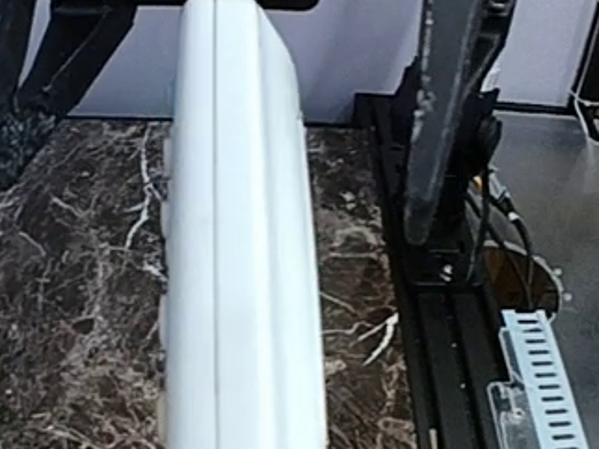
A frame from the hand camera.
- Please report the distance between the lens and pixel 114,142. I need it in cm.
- Roughly 64.4 cm.
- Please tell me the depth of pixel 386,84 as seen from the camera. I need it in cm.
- 74.6 cm.
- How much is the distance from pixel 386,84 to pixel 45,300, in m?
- Roughly 0.467 m in a straight line.
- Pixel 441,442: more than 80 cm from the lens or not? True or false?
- False
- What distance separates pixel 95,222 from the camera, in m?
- Its depth is about 0.548 m.
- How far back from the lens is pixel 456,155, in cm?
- 48.0 cm or so.
